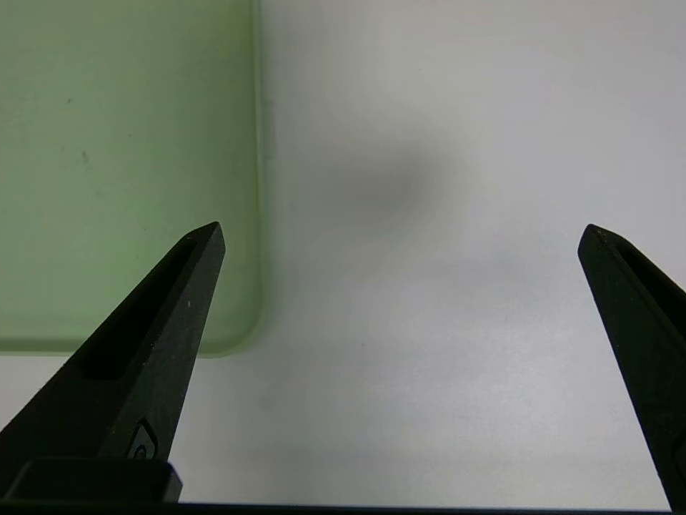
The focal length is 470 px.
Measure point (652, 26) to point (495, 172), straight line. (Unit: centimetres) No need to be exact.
11 centimetres
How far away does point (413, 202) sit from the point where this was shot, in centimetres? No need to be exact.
26 centimetres
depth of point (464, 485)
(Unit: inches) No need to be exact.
10 inches
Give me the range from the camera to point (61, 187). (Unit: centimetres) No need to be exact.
28 centimetres
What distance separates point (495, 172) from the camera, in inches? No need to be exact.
10 inches
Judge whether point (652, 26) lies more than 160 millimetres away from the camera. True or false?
true
